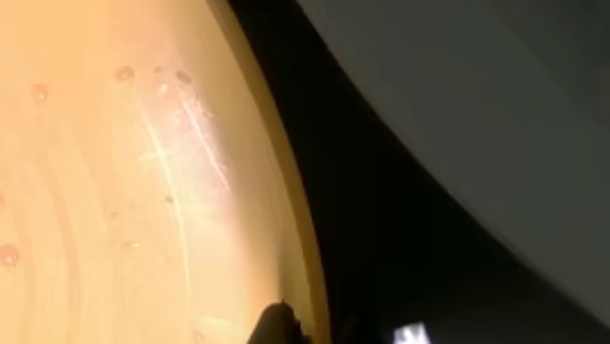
sensor-to-surface at [515, 64] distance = 84 millimeters
the surface at [121, 251] depth (from camera) = 107 millimeters
est. distance the surface at [80, 272] to the surface at [551, 28] = 73 millimeters
nearer the camera, the surface at [80, 272] or the surface at [344, 7] = the surface at [344, 7]
farther object (the surface at [185, 279] | the surface at [551, 28]) = the surface at [185, 279]
lens-to-surface at [126, 76] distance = 96 millimeters
Euclidean the surface at [515, 64]–the surface at [185, 279] = 54 millimeters
the surface at [121, 251] → the surface at [126, 76] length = 26 millimeters
